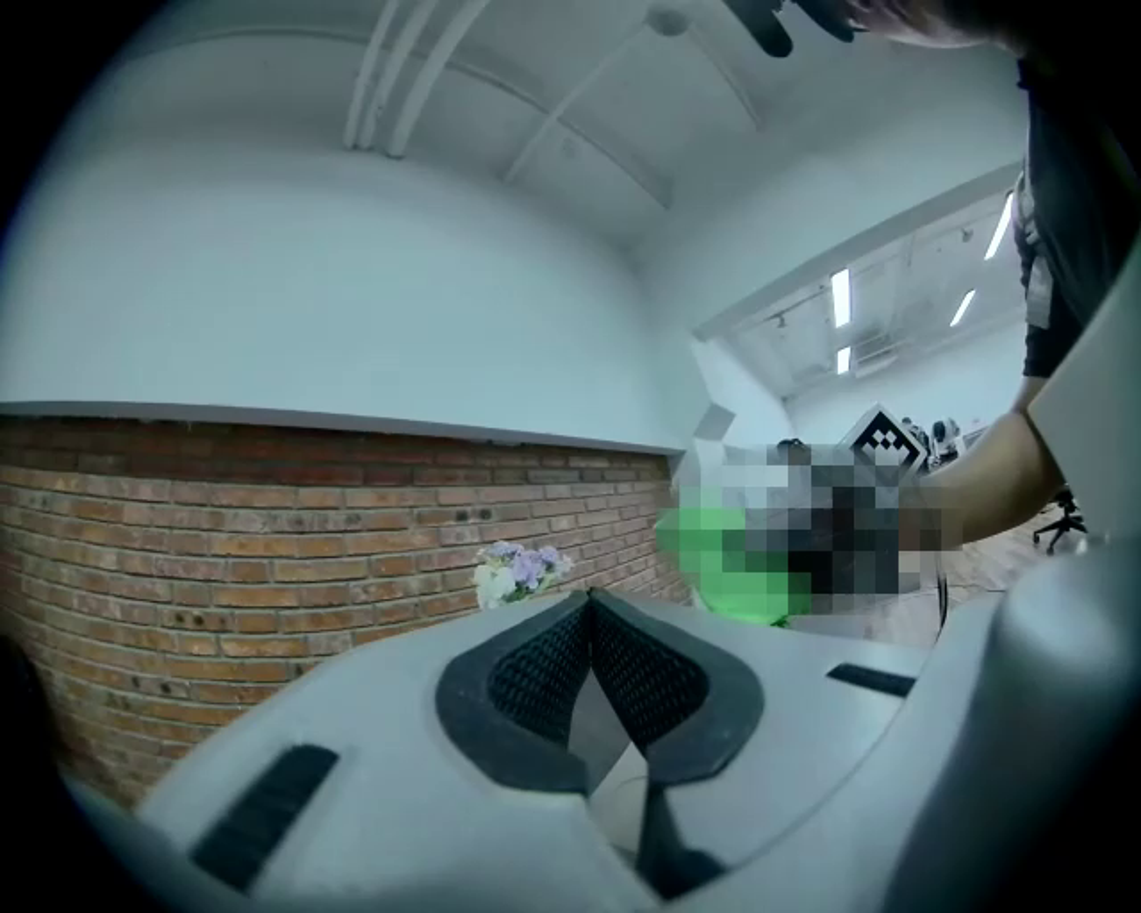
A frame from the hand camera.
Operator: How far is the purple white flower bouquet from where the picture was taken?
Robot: 0.513 m
